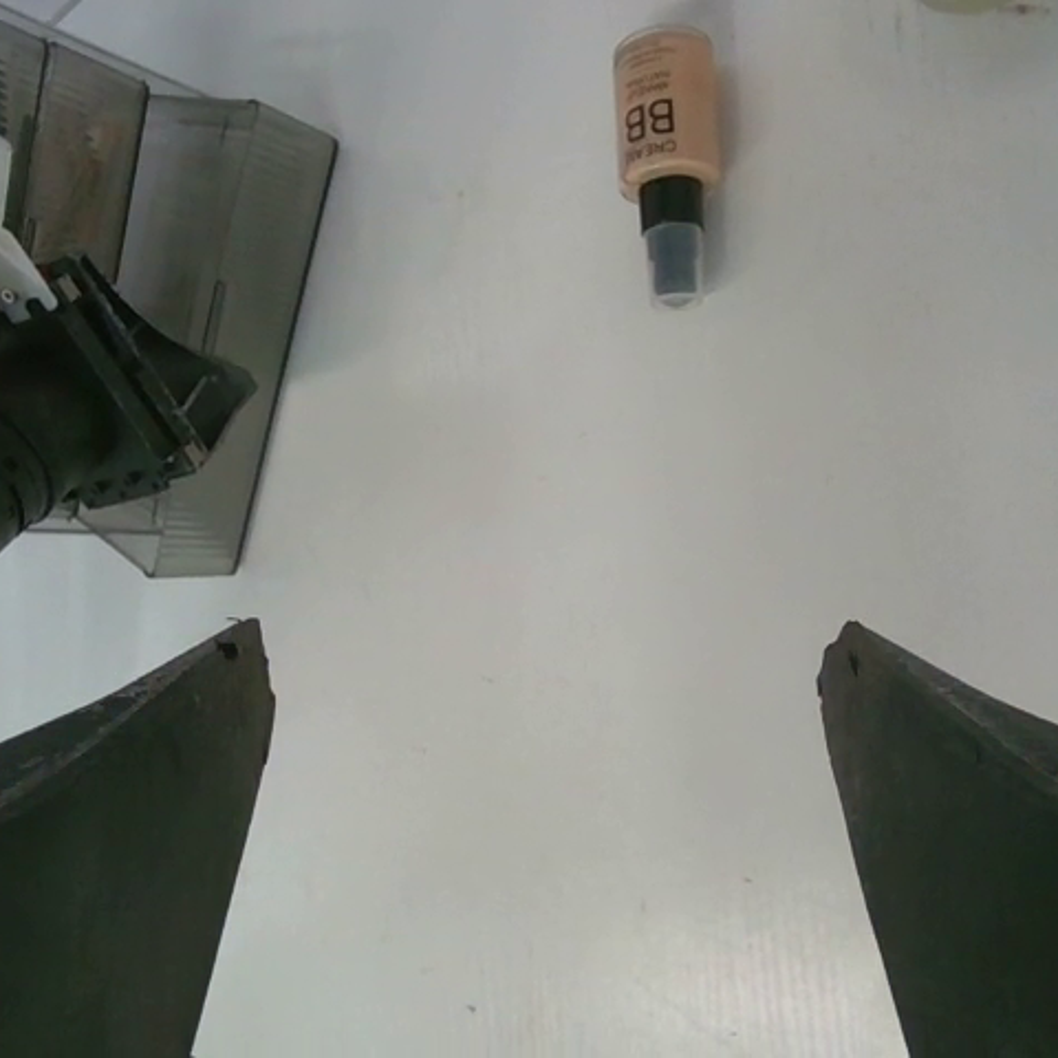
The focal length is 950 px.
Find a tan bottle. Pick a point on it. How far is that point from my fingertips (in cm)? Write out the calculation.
Where the fingertips would meet: at (546, 637), depth ~ 14.9 cm
Tan bottle: at (662, 60), depth ~ 32.7 cm
Ahead = object depth - fingertip depth = 32.7 - 14.9 = 17.8 cm
Right of the fingertips ~ 3.8 cm
Down from the fingertips ~ -17.9 cm
Total distance = sqrt(ahead**2 + right**2 + down**2) = sqrt(17.8**2 + 3.8**2 + (-17.9)**2) = 25.5 cm
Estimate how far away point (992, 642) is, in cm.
28.4
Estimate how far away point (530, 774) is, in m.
0.393
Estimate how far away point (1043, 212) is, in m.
0.279
